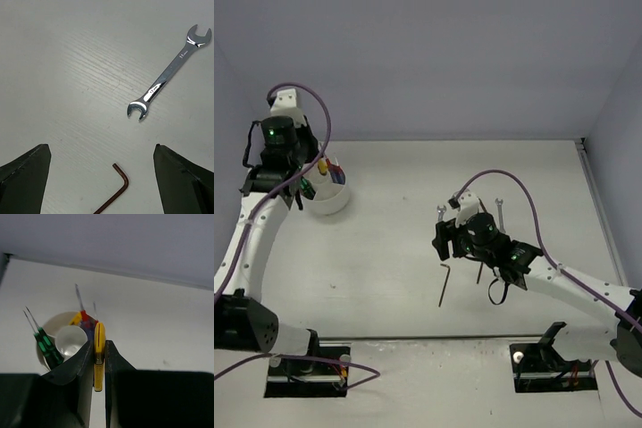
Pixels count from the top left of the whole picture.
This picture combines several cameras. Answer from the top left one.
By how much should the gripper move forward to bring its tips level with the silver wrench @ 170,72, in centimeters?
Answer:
It's 15.3 centimeters.
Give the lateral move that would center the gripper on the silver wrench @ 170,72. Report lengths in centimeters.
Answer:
Should be 8.7 centimeters to the right.
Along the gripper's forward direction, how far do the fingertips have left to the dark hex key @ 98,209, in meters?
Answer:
0.017 meters ahead.
